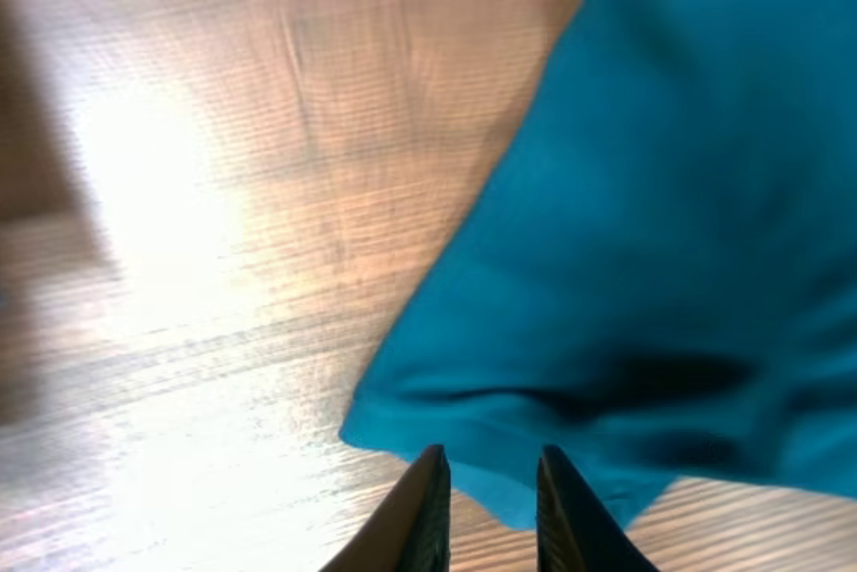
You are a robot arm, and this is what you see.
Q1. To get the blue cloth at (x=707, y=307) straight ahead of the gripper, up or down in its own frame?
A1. Down

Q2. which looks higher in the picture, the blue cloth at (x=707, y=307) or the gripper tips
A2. The blue cloth at (x=707, y=307)

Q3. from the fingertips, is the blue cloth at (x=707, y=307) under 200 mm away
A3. Yes

